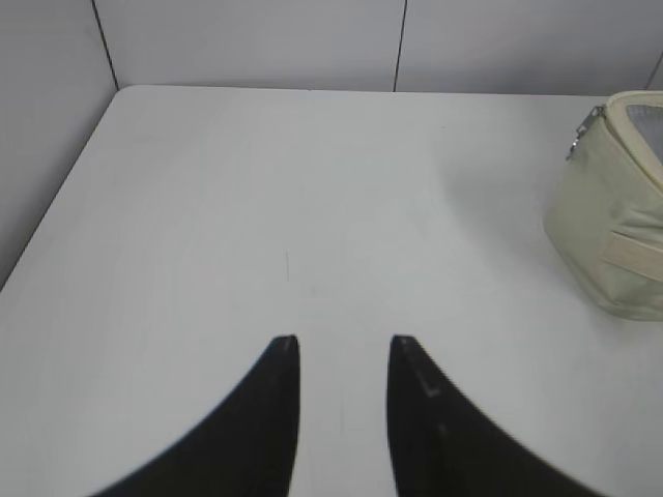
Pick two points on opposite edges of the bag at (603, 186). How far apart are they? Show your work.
Actual span ≈ 16.5 cm
Endpoints: (603, 106), (603, 308)
Span in pixels = 308 - 106 = 202 px
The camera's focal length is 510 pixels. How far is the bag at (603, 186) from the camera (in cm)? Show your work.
Distance from the camera = focal length × actual span / span in pixels = 510 × 16.5 / 202 = 41.7 cm
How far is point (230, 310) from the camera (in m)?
0.42
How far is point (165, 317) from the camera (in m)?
0.42
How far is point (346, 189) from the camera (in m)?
0.53
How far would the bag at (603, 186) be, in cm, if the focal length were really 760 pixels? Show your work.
Distance from the camera = focal length × actual span / span in pixels = 760 × 16.5 / 202 = 62.1 cm
